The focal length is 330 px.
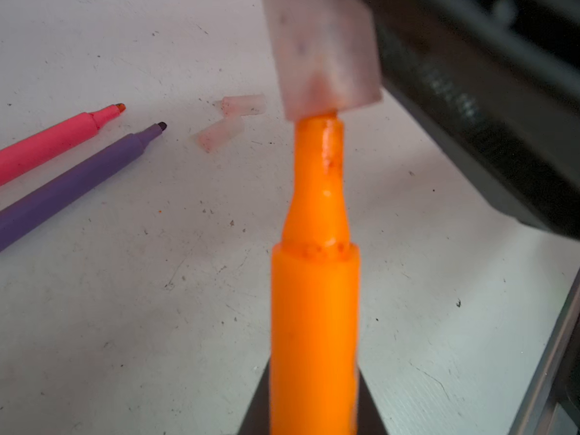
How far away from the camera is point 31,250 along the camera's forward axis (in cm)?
18.5

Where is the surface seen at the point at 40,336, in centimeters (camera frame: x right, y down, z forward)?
(-12.0, 5.3, 17.1)

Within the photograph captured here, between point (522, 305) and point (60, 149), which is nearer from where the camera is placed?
point (60, 149)

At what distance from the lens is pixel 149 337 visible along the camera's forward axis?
0.187 metres

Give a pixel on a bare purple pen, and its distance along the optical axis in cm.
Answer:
(61, 192), 19.1 cm

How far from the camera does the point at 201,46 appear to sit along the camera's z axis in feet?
0.980

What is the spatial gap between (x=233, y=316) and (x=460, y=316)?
0.186m

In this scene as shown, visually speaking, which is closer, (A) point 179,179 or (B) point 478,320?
(A) point 179,179

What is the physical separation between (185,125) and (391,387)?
0.228 m

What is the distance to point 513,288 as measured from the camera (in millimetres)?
306

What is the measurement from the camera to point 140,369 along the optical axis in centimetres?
17.9

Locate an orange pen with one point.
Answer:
(313, 328)

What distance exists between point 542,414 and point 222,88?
357 mm

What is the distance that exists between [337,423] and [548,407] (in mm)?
304

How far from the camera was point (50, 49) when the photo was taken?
0.241 metres

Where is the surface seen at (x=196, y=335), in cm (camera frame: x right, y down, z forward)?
(-5.2, 6.1, 19.5)

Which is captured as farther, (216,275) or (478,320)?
(478,320)

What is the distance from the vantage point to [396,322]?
0.244 meters

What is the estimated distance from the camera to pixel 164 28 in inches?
11.48
